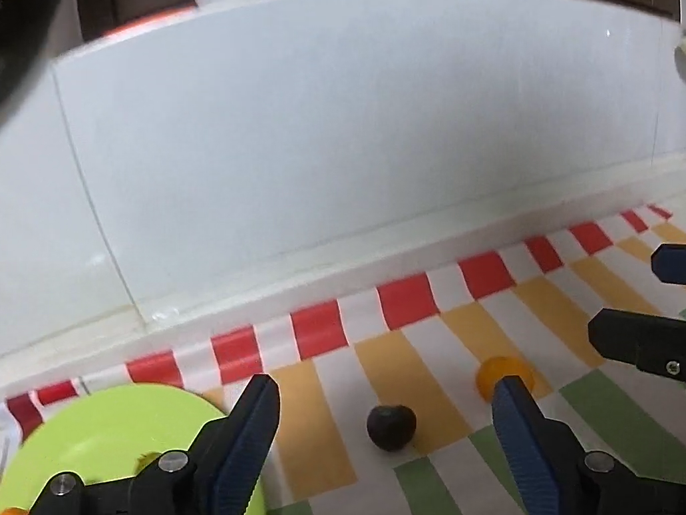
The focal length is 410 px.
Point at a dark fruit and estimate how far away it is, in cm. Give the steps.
Position in the image: (391, 427)
Edges: (366, 428), (416, 428)
Apparent span = 416 - 366 = 50 px
True span ≈ 2.7 cm
Distance from the camera = focal length * true span / apparent span = 410 * 2.7 / 50 = 22.1 cm
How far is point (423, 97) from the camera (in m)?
0.281
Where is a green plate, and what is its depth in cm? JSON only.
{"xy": [103, 433], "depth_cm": 22.1}
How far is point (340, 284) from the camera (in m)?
0.311
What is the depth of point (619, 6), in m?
0.303
